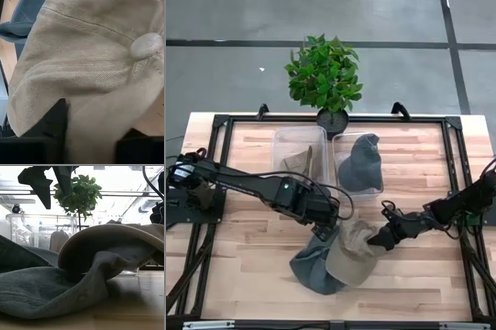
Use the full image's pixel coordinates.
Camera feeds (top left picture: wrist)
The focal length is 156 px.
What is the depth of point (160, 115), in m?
0.118
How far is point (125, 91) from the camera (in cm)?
8.4
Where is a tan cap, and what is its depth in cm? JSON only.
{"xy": [95, 63], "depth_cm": 9.8}
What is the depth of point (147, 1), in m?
0.093
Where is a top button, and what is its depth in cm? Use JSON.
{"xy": [146, 44], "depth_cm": 8.7}
